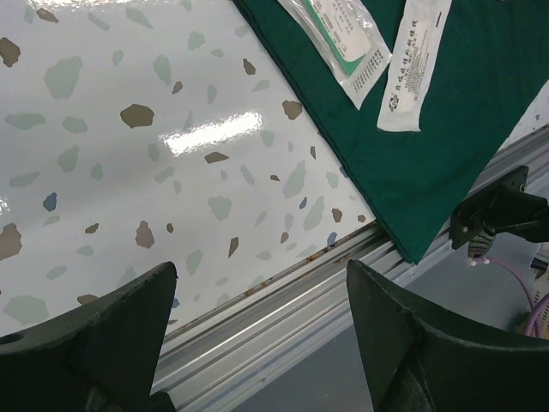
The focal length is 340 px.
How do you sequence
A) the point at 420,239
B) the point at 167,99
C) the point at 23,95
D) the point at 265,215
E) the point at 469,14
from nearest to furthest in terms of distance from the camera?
the point at 23,95 → the point at 167,99 → the point at 265,215 → the point at 469,14 → the point at 420,239

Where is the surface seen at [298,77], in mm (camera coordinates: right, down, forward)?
(14, -98, 250)

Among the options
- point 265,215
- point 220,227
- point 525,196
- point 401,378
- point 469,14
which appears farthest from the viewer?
point 525,196

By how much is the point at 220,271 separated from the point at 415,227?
255 mm

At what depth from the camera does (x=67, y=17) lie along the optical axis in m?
0.17

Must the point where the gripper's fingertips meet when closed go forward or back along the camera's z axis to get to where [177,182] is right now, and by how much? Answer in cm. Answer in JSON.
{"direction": "forward", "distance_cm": 8.2}

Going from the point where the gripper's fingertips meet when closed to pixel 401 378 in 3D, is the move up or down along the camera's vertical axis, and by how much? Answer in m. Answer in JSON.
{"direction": "down", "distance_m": 0.020}

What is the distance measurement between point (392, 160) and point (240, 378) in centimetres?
27.0

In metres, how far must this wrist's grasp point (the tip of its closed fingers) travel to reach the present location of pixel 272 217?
0.14

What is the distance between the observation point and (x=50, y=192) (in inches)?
7.48

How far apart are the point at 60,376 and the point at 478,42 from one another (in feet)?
1.48

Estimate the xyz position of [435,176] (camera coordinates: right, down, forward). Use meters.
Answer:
(0.188, -0.039, 0.403)

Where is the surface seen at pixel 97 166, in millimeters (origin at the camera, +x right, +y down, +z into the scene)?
(-110, -25, 199)

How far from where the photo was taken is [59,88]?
0.579 feet

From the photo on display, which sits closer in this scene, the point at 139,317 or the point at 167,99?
the point at 139,317

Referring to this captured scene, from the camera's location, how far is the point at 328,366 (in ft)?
1.36

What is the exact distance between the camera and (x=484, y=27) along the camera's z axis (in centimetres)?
36.2

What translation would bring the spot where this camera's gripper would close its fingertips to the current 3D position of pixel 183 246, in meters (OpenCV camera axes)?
(-0.064, 0.004, 0.102)

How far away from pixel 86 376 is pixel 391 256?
384 millimetres

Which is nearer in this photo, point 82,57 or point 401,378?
point 401,378

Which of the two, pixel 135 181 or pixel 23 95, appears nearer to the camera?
pixel 23 95

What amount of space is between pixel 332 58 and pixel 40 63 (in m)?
0.19

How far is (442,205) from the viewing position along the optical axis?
43.2 centimetres

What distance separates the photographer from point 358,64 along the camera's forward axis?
276 millimetres

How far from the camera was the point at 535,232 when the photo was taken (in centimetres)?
43.9

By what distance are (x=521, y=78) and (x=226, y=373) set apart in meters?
0.52

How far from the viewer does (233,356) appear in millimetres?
318
